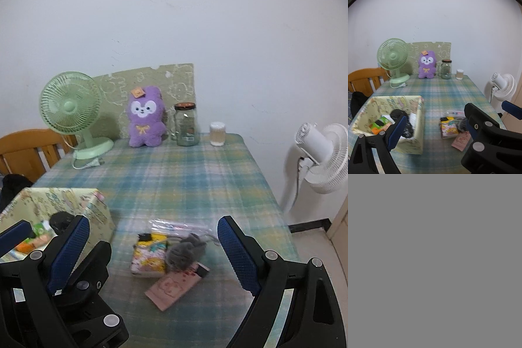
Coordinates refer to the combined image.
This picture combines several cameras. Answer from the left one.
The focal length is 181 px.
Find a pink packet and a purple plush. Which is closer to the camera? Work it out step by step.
Pink packet: pixel (171, 286), depth ≈ 21.3 cm
Purple plush: pixel (146, 117), depth ≈ 60.1 cm
Comparison: 21.3 < 60.1
Closer: pink packet
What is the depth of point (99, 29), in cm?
52.2
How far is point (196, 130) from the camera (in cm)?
58.3
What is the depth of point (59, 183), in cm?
51.2
